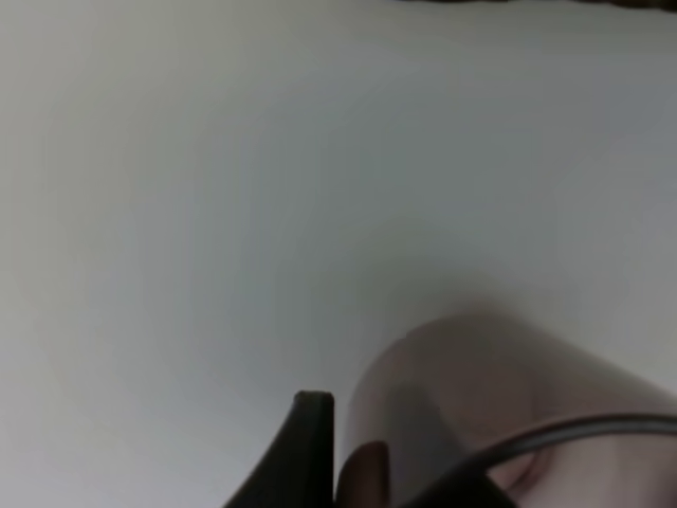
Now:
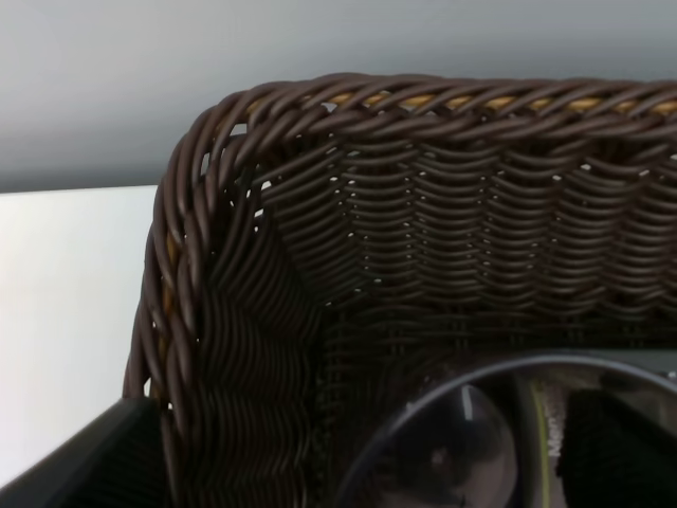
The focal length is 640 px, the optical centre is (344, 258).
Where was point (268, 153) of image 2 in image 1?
out of view
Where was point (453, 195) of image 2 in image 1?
out of view
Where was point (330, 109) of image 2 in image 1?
out of view
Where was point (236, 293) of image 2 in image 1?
out of view
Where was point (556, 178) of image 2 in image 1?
out of view
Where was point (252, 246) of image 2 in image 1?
out of view
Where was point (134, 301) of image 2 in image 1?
out of view
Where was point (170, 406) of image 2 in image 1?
moved
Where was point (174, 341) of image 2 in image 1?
out of view
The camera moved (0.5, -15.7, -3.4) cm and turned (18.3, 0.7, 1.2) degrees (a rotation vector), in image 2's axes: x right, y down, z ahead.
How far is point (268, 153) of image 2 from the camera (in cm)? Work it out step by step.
Same point in image 1: out of view, so can't triangulate
Depth: about 16.5 cm
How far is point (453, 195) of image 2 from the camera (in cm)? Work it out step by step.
Same point in image 1: out of view, so can't triangulate
Depth: about 18.4 cm
